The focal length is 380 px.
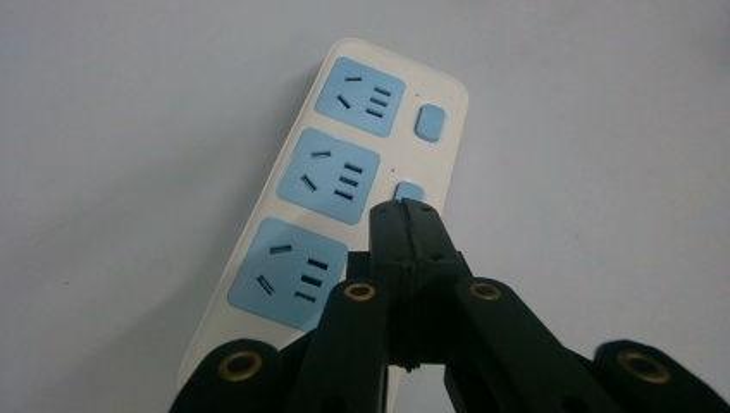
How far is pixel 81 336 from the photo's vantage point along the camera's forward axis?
141 millimetres

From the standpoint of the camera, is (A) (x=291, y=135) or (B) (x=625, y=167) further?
(B) (x=625, y=167)

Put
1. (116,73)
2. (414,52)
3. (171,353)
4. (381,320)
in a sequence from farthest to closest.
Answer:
(414,52) > (116,73) > (171,353) > (381,320)

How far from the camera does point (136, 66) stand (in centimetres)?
18.3

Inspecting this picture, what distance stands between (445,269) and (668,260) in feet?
0.646

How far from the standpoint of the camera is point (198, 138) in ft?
0.579

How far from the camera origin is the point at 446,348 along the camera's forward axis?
3.11 inches

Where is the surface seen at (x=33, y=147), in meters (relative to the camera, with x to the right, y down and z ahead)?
(-0.144, -0.026, 0.161)

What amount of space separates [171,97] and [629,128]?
266 mm

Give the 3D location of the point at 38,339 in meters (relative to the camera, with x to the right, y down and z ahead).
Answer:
(-0.121, 0.049, 0.138)

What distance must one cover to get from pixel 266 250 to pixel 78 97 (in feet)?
0.406

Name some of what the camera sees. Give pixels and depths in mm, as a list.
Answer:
- power strip (345, 172): 152 mm

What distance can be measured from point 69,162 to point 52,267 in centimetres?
4.6

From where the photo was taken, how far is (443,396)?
0.159m

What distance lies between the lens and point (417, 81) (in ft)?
0.577

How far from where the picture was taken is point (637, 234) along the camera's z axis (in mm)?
207

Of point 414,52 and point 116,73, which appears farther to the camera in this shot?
point 414,52

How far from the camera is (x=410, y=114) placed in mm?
169
